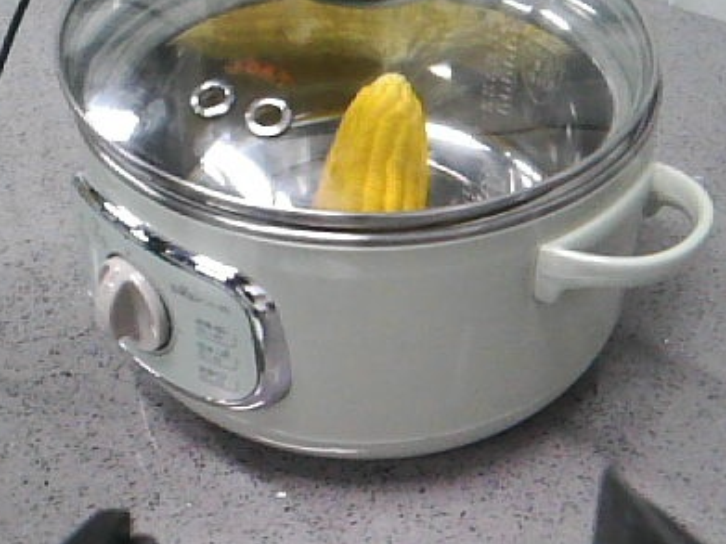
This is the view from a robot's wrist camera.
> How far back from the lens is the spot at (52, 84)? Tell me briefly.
Maybe 636 mm.
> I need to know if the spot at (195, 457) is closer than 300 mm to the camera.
No.
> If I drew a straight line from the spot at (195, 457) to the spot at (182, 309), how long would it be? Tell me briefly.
Close to 97 mm.
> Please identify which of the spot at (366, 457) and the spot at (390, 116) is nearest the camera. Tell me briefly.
Closer: the spot at (366, 457)
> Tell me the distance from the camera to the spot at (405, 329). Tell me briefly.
Around 319 mm.
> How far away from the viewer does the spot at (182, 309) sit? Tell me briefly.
Maybe 327 mm.
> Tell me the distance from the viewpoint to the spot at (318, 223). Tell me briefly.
It's 296 mm away.
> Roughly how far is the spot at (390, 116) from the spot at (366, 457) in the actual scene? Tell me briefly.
roughly 162 mm
